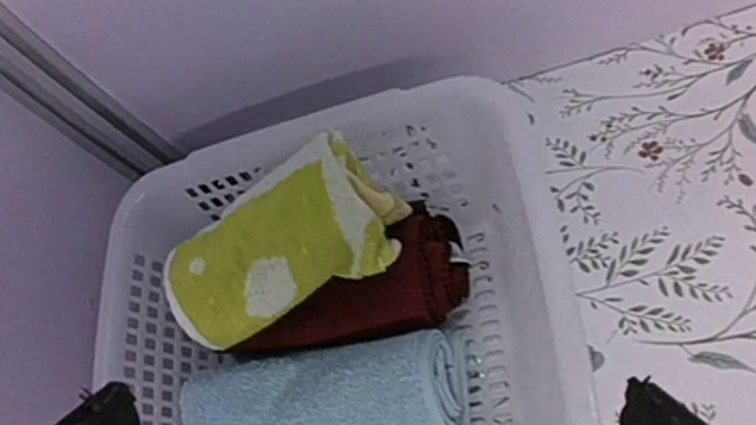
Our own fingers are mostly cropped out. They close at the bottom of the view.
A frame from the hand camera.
the pale blue towel at pixel (386, 400) camera depth: 26 centimetres
the yellow-green patterned towel at pixel (306, 227) separation from fingertips: 18 centimetres
lateral correction for the dark red towel at pixel (420, 290): Right 2 centimetres
the white basket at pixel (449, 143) L/R of the jaws: Right
